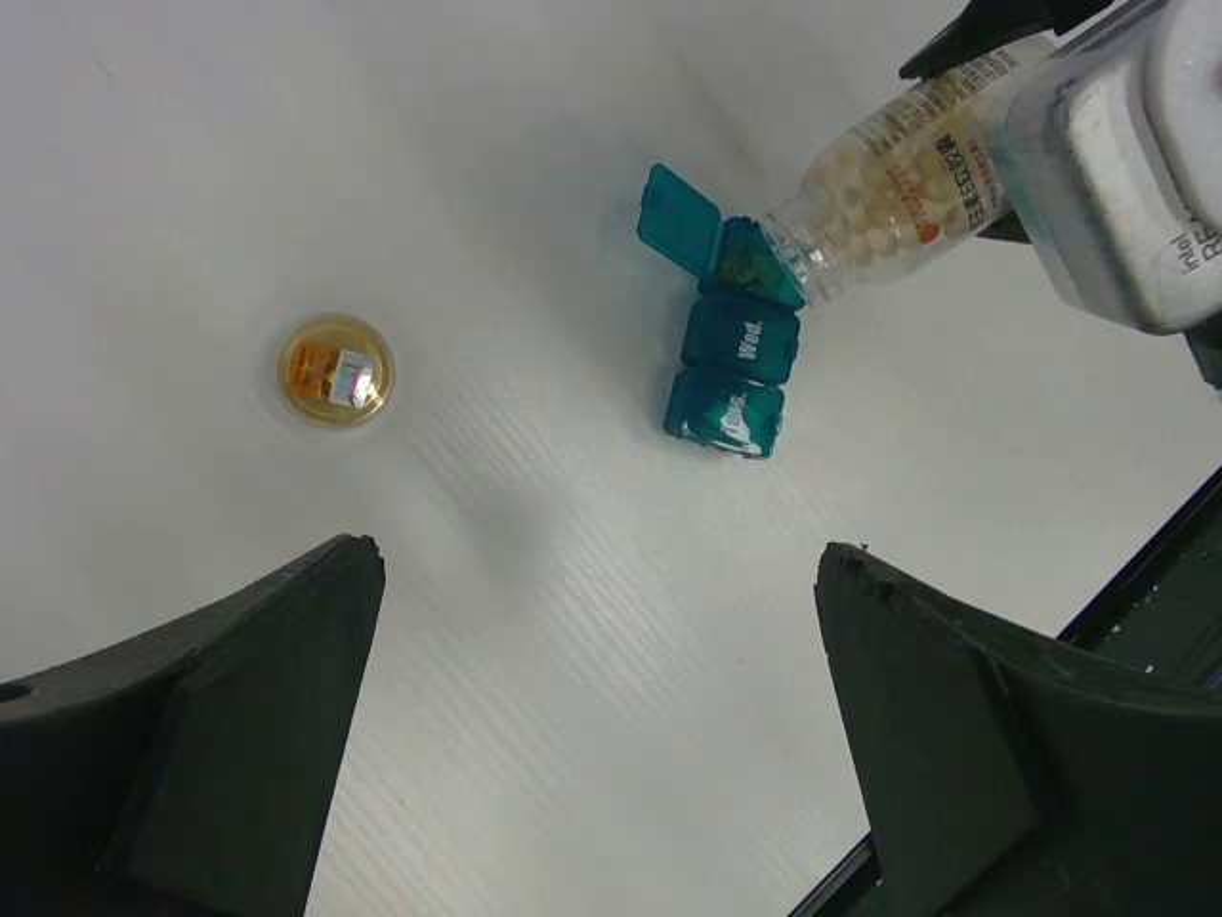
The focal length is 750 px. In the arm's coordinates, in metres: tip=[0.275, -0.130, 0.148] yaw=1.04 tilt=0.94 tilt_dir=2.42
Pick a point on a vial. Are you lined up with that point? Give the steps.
Vial: at (905, 186)
Where the gripper would land if lowered vertically: (509, 525)
Error right in the picture ≈ 0.109 m
Error up in the picture ≈ 0.105 m
Picture right, in the arm's axes = (cos(yaw), sin(yaw)) = (cos(1.04), sin(1.04)) = (0.506, 0.862)
Picture up, in the arm's axes = (-sin(yaw), cos(yaw)) = (-0.862, 0.506)
Move = error right × picture right + error up × picture up = 0.109 × (0.506, 0.862) + 0.105 × (-0.862, 0.506) = (-0.035, 0.147) m
Goal = tip + move = (0.275, -0.130) + (-0.035, 0.147) = (0.240, 0.017) m
Distance to move = √((-0.035)² + 0.147²) = 0.151 m
Lined up (within 0.02 m)? 0.151 ≥ 0.02, so no
